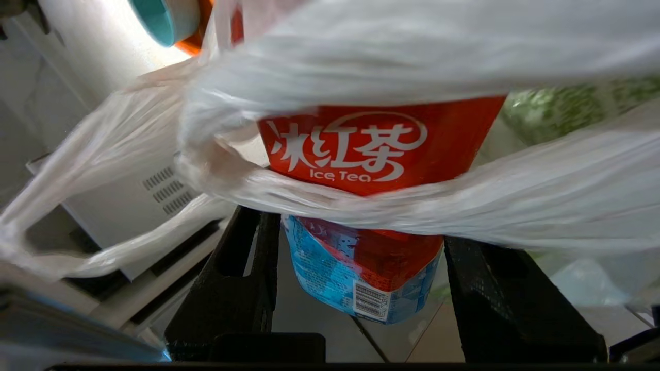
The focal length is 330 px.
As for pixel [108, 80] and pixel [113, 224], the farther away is pixel [108, 80].
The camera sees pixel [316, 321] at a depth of 0.895 meters.
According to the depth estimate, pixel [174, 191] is 0.908 meters from the camera.
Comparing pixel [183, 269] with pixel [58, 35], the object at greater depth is pixel [58, 35].
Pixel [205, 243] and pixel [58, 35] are 0.797 meters apart.
